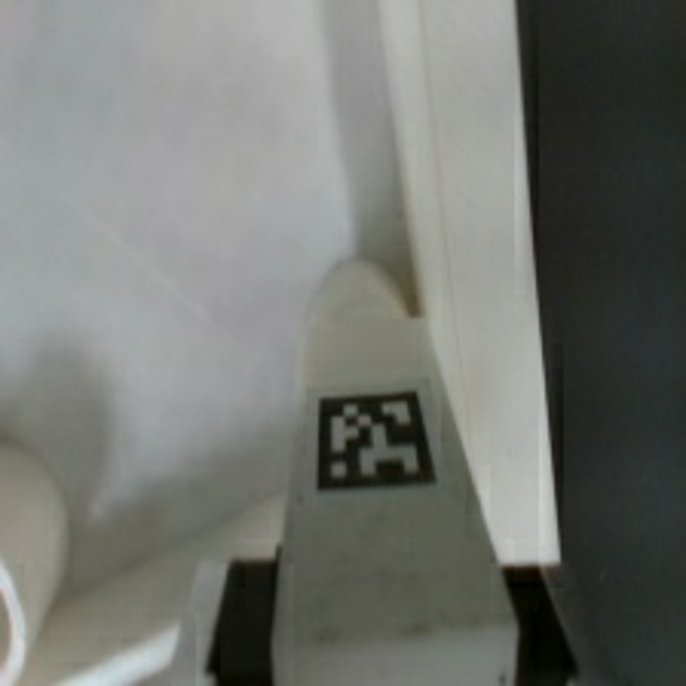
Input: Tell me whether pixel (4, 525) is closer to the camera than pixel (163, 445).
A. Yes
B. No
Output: A.
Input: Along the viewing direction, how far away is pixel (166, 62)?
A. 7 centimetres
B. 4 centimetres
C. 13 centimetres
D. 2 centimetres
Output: C.
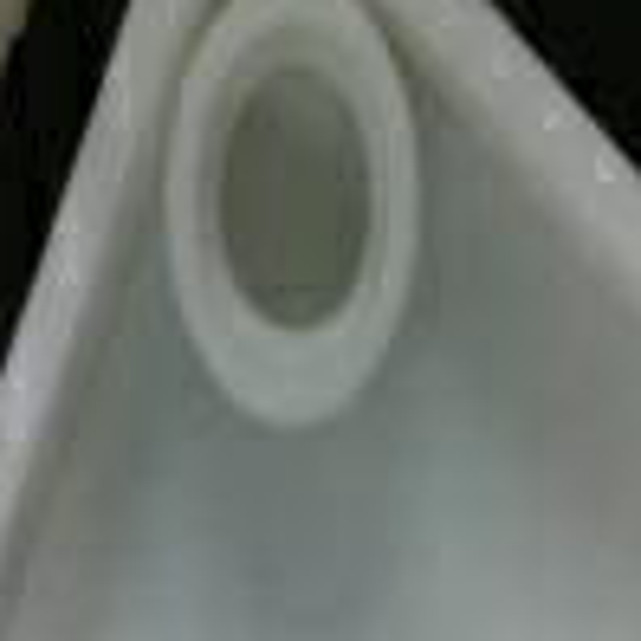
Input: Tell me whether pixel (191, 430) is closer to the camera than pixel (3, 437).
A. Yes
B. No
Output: B.
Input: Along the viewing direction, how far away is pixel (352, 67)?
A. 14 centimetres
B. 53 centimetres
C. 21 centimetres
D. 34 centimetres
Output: A.
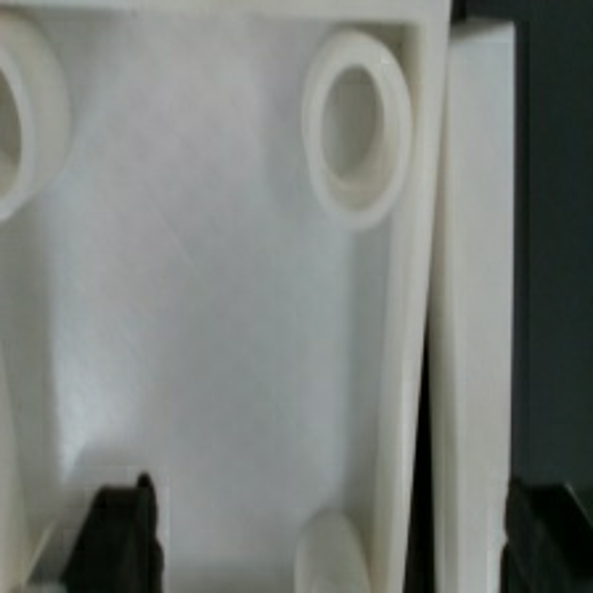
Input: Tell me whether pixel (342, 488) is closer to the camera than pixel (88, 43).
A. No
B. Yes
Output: A.
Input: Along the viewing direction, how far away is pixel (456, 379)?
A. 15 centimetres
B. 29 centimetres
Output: A.
